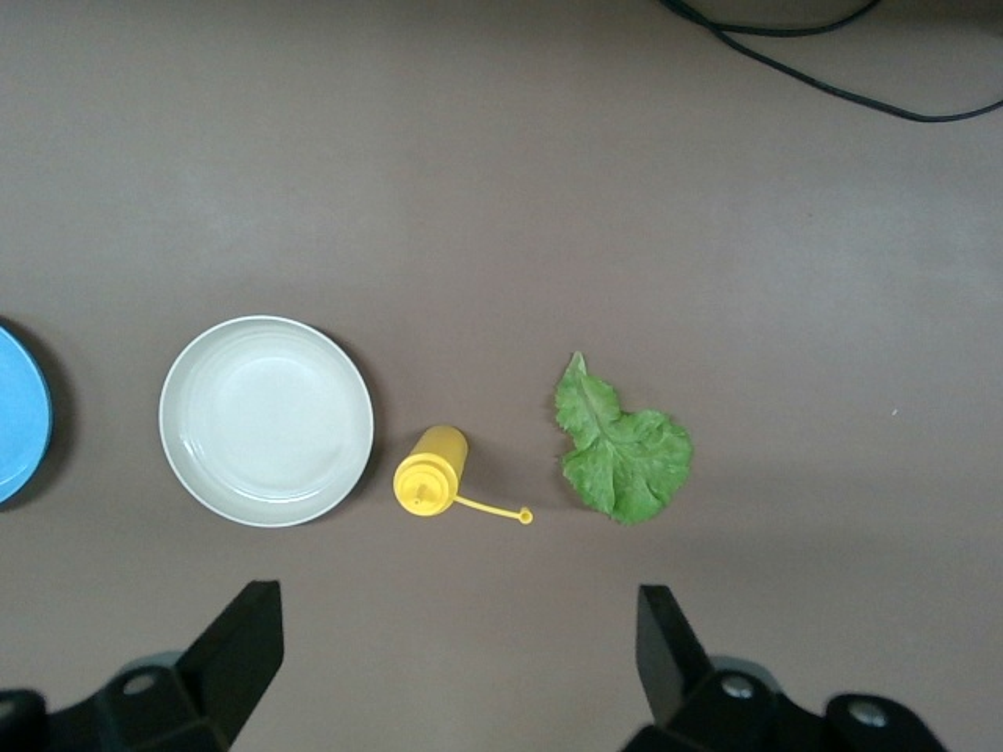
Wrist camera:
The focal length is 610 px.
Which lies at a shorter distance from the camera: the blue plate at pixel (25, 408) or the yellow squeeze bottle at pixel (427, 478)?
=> Pretty sure it's the yellow squeeze bottle.
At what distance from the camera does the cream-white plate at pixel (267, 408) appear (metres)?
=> Its depth is about 0.578 metres.
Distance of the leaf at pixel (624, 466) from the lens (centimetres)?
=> Depth: 57.0 centimetres.
